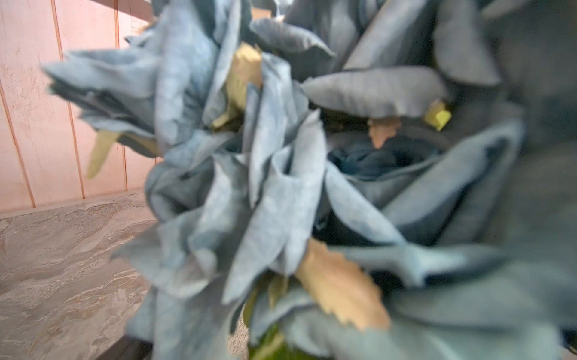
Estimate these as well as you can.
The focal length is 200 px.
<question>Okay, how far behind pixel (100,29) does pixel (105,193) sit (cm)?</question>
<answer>About 12.8cm.</answer>
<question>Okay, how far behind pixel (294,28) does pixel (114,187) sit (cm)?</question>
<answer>About 41.4cm.</answer>
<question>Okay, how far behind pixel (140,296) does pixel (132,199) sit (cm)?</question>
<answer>About 14.1cm.</answer>
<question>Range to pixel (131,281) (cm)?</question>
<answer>About 33.1cm.</answer>
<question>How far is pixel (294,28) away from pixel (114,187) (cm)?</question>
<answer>About 57.8cm.</answer>
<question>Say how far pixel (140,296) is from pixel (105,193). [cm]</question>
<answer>About 28.0cm.</answer>
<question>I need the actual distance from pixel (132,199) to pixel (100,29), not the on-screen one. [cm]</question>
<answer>About 30.3cm.</answer>
